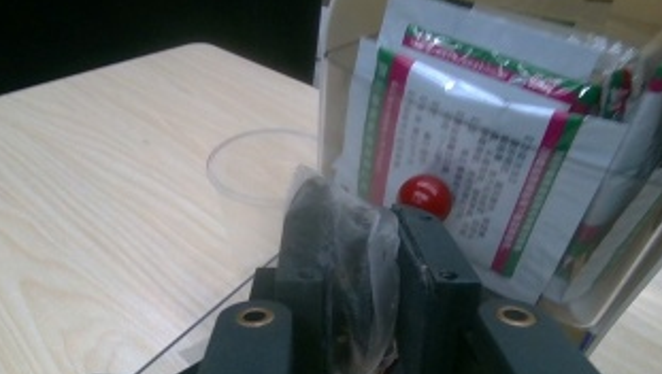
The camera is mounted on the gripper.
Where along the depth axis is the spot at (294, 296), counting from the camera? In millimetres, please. ~78mm
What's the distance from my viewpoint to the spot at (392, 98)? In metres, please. ~0.153m
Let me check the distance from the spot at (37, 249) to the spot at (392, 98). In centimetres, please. ~27.8cm
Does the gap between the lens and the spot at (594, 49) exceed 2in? yes
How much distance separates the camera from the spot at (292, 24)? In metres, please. ~1.417m
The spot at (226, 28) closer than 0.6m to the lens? no
